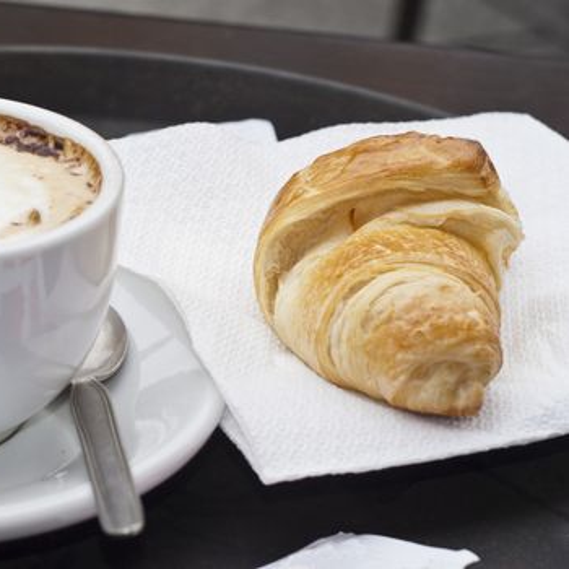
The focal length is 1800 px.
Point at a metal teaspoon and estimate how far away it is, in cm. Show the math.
Position in the image: (106, 433)
Opposite edges: (109, 309), (116, 535)
Apparent size = √((116 − 109)² + (535 − 309)²) = 226 px
True size ≈ 5.6 cm
Distance from the camera = focal length × true size ÷ apparent size = 1800 × 5.6 ÷ 226 = 44.6 cm
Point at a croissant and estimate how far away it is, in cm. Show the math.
Position in the image: (394, 269)
Opposite edges: (368, 138), (420, 412)
Apparent size = √((420 − 368)² + (412 − 138)²) = 279 px
True size ≈ 7.6 cm
Distance from the camera = focal length × true size ÷ apparent size = 1800 × 7.6 ÷ 279 = 49.0 cm
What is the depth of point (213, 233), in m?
0.555
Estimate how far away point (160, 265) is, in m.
0.538
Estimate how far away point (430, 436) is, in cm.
46.3
